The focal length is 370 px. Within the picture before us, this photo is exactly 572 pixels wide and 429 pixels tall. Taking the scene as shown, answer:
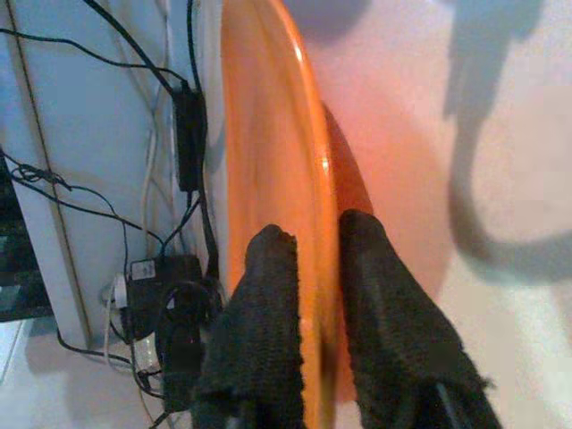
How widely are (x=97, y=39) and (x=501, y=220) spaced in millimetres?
461

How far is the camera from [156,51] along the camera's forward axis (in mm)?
433

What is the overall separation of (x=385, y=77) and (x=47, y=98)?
0.450 m

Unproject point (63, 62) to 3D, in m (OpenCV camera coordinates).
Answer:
(-0.257, -0.182, 0.402)

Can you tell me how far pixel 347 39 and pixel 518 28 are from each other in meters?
0.070

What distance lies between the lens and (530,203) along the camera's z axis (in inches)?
3.08

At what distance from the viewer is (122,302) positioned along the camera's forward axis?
529 millimetres

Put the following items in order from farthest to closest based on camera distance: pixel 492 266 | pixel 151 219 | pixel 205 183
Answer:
1. pixel 151 219
2. pixel 205 183
3. pixel 492 266

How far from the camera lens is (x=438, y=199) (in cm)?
10.2

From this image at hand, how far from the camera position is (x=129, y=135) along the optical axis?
0.473 m

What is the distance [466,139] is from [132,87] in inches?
17.61

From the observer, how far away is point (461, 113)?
3.61 inches

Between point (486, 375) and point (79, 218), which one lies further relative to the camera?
point (79, 218)

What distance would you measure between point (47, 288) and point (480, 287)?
63.6 cm

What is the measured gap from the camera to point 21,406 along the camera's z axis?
1.894 feet

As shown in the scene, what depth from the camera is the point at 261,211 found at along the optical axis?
220 millimetres

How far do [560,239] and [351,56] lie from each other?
0.093 metres

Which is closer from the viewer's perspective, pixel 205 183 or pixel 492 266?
pixel 492 266

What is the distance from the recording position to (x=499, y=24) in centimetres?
7.9

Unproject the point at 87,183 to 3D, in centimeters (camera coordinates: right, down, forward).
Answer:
(-28.1, -5.1, 49.4)

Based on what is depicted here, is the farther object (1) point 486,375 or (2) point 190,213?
(2) point 190,213

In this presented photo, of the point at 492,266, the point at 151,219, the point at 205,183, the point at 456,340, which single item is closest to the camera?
the point at 456,340

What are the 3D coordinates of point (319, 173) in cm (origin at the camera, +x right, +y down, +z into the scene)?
(0.7, -1.1, 8.7)
